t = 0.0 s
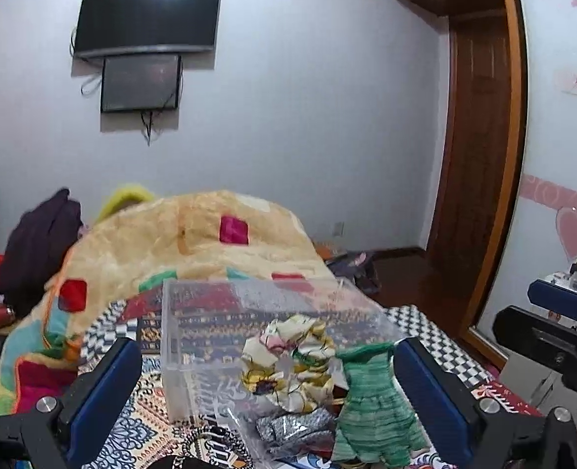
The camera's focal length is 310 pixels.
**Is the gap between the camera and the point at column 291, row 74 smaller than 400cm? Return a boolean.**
true

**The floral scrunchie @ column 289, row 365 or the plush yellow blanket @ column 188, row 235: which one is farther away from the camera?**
plush yellow blanket

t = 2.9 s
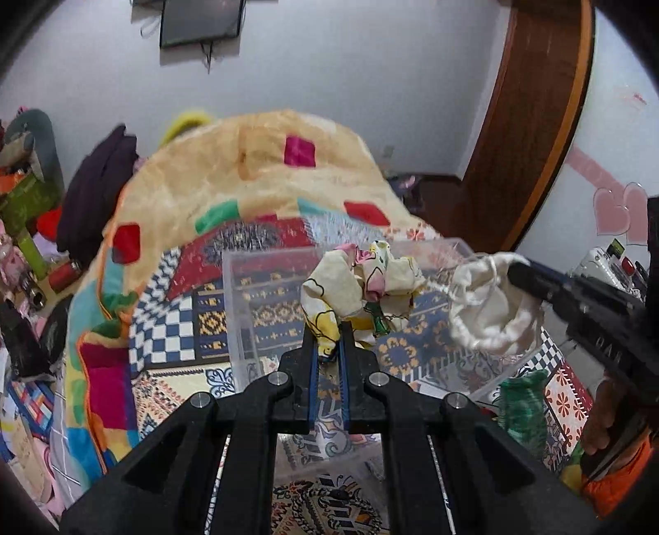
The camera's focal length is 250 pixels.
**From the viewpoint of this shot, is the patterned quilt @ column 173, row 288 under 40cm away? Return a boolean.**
true

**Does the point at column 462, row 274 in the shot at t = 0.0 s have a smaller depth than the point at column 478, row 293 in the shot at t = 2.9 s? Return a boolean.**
false

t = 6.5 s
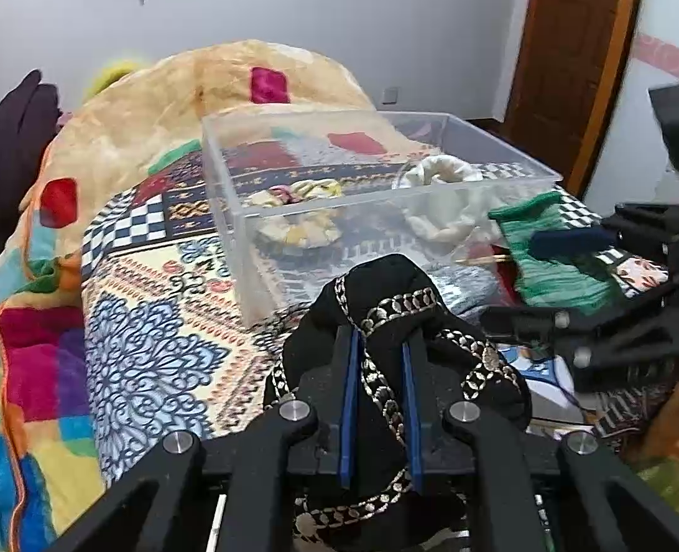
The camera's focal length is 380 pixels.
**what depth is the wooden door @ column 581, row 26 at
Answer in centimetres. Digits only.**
138.3

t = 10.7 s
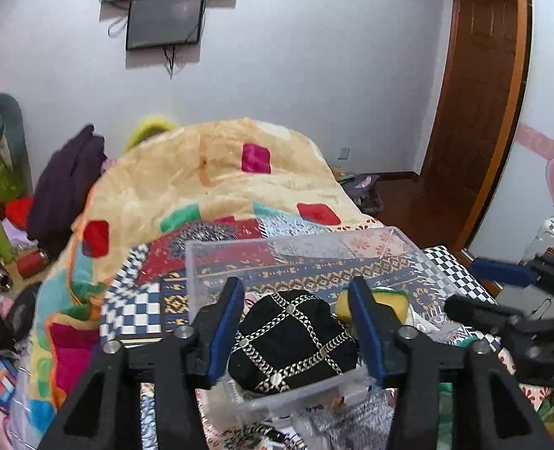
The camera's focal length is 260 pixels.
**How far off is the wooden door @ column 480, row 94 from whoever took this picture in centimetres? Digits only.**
126.0

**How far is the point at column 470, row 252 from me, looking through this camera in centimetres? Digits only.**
113.1

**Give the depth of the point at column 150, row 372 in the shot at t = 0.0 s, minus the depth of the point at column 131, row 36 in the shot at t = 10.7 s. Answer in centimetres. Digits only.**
-56.7

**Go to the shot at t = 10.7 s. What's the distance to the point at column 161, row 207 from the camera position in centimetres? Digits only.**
55.6

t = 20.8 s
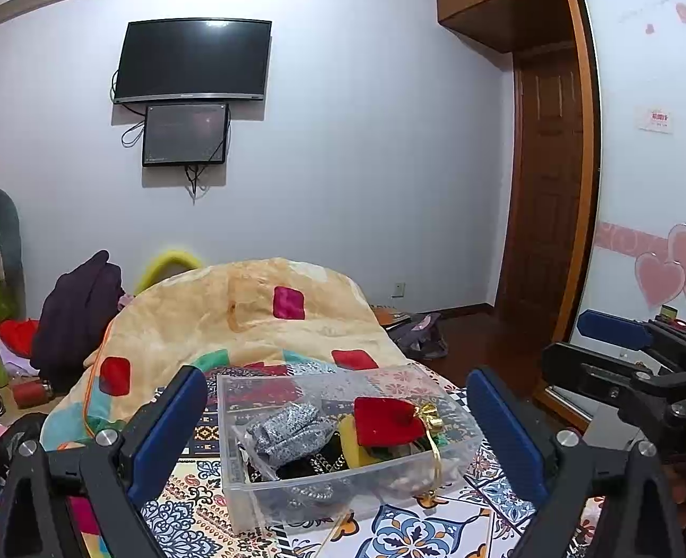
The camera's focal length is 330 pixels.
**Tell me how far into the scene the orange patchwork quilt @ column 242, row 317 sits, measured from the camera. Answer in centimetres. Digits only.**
75.4

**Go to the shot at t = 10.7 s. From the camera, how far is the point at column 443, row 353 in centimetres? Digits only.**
6.4

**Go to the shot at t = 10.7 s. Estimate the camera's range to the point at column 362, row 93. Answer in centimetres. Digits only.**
155.9

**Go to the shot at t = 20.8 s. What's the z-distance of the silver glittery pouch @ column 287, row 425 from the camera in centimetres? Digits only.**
27.3

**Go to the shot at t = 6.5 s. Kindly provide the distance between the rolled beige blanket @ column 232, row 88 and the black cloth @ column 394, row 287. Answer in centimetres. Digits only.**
68.9

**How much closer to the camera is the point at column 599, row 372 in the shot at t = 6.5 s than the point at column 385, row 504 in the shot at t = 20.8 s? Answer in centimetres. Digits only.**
14.2

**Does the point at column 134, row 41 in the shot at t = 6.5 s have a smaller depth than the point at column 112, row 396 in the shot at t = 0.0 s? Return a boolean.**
false

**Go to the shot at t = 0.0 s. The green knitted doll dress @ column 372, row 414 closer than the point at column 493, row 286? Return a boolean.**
true

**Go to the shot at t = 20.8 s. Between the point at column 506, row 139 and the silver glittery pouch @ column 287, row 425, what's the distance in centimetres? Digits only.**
246.0

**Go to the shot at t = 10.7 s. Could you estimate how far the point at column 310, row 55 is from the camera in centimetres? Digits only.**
129.7

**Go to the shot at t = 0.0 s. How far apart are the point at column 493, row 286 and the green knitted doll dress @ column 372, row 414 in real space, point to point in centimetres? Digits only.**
132.2

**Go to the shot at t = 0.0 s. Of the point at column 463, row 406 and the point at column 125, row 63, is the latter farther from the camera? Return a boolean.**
true

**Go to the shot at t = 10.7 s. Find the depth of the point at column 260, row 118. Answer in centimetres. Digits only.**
145.4

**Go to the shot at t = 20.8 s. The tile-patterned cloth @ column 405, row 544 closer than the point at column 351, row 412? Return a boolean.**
true

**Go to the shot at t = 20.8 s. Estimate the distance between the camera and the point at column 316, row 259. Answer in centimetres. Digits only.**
174.7

